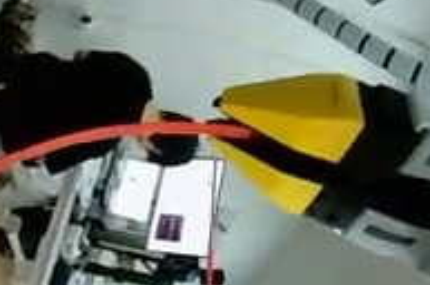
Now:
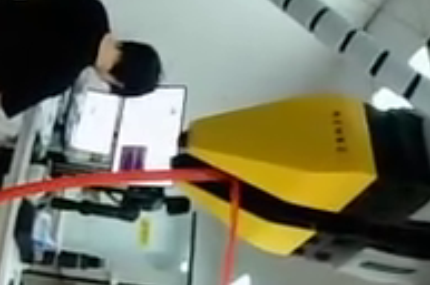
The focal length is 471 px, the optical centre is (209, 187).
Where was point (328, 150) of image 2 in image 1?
[326, 105]
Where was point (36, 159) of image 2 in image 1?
[75, 219]
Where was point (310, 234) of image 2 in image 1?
[318, 190]
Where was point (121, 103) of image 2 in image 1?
[160, 173]
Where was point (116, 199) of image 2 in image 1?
[151, 267]
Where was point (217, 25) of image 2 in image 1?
hidden
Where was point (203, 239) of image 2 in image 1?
out of view
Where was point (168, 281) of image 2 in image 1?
out of view
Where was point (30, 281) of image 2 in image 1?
out of view
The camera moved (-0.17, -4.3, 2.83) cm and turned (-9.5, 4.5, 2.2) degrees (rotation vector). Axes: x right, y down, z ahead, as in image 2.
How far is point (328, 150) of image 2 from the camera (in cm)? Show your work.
Match in image 1: (326, 105)
Lens distortion: too large to triangulate
Depth ≈ 11.7 cm
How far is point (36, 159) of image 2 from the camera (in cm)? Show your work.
Match in image 1: (75, 219)
Lens distortion: too large to triangulate
Depth ≈ 201.7 cm
